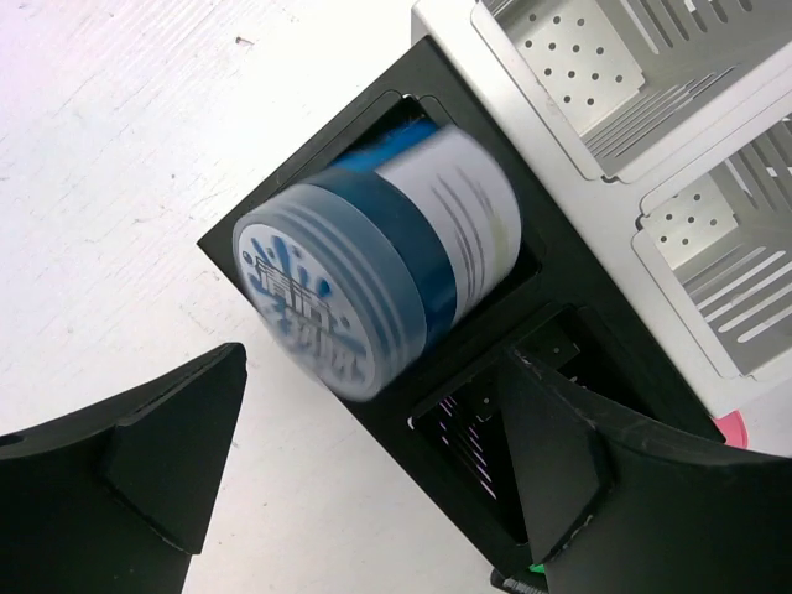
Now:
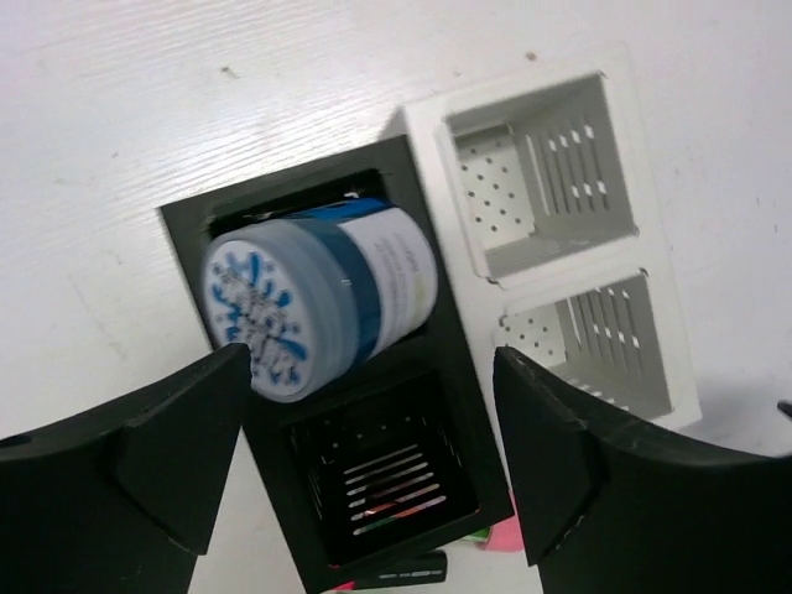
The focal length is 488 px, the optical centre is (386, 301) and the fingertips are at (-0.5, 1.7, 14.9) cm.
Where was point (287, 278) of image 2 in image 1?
[318, 263]
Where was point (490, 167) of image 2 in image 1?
[561, 27]
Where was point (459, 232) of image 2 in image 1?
[541, 128]
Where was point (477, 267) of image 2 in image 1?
[580, 168]
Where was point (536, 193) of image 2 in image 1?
[633, 32]
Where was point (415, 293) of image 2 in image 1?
[491, 234]
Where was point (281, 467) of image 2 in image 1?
[426, 462]
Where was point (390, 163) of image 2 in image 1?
[422, 80]
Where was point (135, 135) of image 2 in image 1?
[183, 148]
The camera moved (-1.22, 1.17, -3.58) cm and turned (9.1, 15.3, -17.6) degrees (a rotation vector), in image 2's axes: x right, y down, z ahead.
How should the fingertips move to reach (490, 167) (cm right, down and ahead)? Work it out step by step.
In image 1: (561, 27)
Lens distortion: too large to triangulate
Depth: about 32.1 cm
Right of the camera = (x - centre x) * depth / focal length = (490 - 386) * 32.1 / 488 = 6.8 cm
Down from the camera = (y - centre y) * depth / focal length = (167 - 301) * 32.1 / 488 = -8.8 cm
From the fingertips = (right, down, depth) - fingertips = (6.8, -8.8, 32.1) - (-0.5, 1.7, 14.9) = (7.3, -10.5, 17.2) cm
Between the fingers? no
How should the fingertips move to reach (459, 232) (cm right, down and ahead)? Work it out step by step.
In image 1: (541, 128)
Lens distortion: too large to triangulate
Depth: about 21.3 cm
Right of the camera = (x - centre x) * depth / focal length = (459 - 386) * 21.3 / 488 = 3.2 cm
Down from the camera = (y - centre y) * depth / focal length = (232 - 301) * 21.3 / 488 = -3.0 cm
From the fingertips = (right, down, depth) - fingertips = (3.2, -3.0, 21.3) - (-0.5, 1.7, 14.9) = (3.7, -4.7, 6.4) cm
Between the fingers? no
